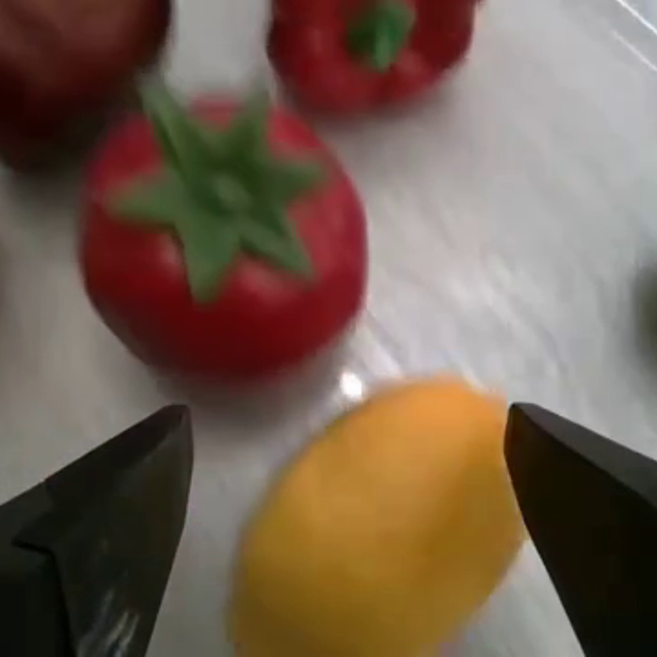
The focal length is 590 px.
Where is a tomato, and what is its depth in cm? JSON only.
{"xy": [221, 238], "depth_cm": 11.2}
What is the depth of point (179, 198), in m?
0.11
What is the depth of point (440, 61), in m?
0.18
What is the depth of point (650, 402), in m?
0.16
